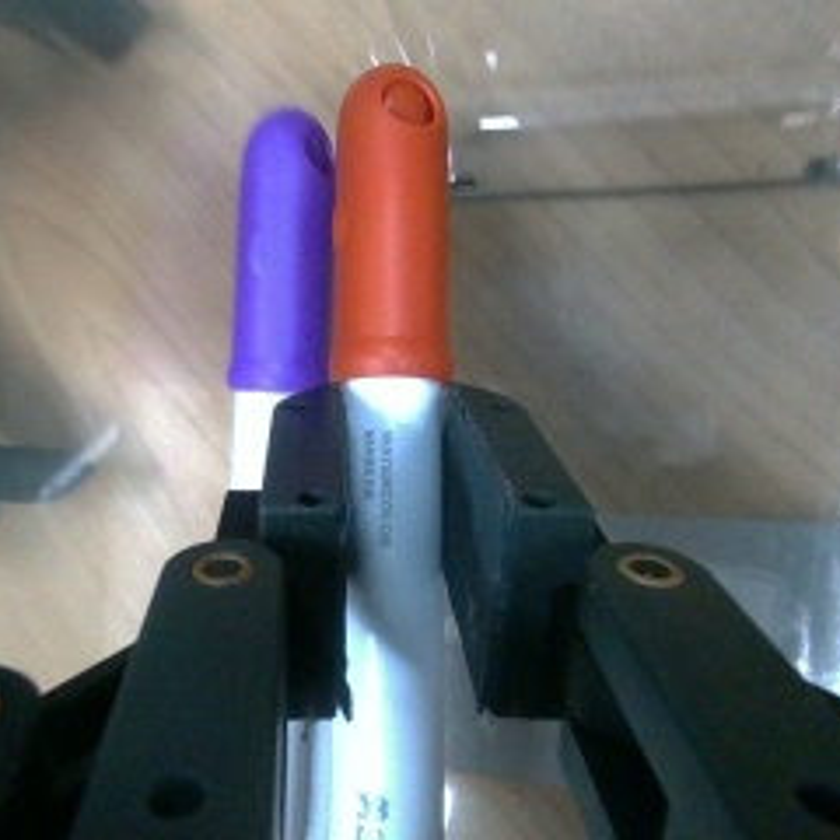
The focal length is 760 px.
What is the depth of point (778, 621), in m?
0.133
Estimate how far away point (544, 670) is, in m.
0.079
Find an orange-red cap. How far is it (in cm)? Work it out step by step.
Pixel: (393, 341)
Opposite edges: (392, 68), (392, 372)
Apparent size = 372 - 68 = 304 px
Actual size ~ 3.9 cm
Depth = focal length * actual size / apparent size = 760 * 3.9 / 304 = 9.8 cm
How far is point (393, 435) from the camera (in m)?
0.097
